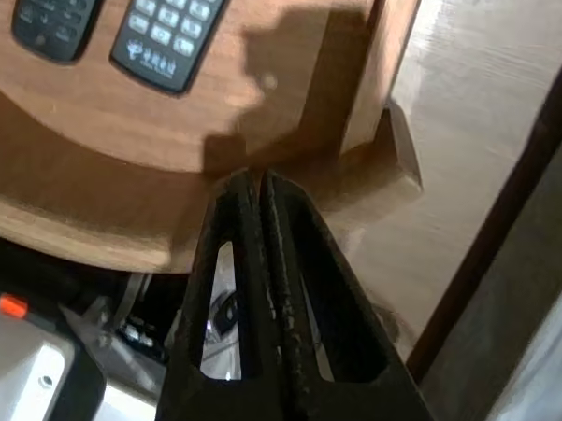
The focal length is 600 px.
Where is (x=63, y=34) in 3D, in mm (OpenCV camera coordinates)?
(-129, -105, 340)

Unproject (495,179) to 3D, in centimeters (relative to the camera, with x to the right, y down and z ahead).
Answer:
(26.8, -4.1, 81.6)

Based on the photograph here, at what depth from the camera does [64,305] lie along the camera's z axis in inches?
17.21

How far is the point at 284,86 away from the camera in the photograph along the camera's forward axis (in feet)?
1.142

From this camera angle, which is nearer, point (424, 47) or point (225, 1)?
point (225, 1)

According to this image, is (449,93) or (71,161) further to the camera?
(449,93)

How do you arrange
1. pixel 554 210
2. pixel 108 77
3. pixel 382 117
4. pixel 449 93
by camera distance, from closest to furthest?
pixel 382 117 < pixel 108 77 < pixel 554 210 < pixel 449 93

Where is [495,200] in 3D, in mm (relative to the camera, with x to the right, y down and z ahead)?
(271, -14, 825)

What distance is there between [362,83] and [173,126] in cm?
13.3

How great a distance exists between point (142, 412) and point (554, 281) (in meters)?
0.388

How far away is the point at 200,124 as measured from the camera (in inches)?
14.27

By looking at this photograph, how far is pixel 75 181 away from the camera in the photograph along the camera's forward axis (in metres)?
0.338

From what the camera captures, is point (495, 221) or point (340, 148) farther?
point (495, 221)

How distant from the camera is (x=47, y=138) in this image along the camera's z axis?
368 millimetres

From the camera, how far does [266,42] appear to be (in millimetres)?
341

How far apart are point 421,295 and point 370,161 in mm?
629

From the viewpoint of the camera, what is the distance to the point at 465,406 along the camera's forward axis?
0.640 meters

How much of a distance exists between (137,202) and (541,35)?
1.992 ft

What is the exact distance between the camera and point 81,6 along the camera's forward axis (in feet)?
1.089

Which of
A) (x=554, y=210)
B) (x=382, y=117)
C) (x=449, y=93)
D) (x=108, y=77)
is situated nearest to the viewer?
(x=382, y=117)

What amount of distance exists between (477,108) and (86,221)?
2.010ft

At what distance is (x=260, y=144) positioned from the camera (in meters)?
0.361

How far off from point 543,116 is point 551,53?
0.075 metres
